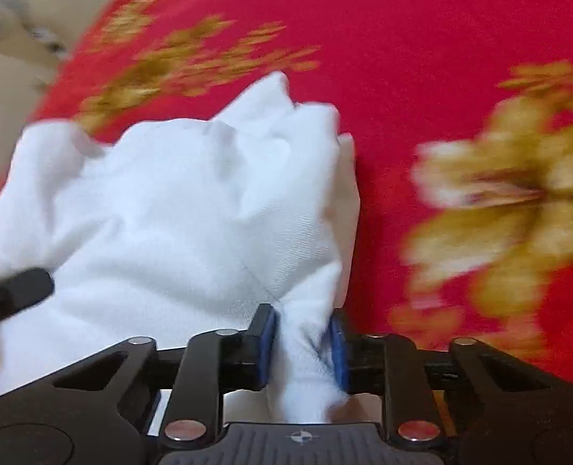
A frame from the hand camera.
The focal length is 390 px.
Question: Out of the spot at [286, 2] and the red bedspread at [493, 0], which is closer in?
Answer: The red bedspread at [493, 0].

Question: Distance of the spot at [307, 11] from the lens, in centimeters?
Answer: 39.1 cm.

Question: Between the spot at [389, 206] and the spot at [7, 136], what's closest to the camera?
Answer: The spot at [389, 206].

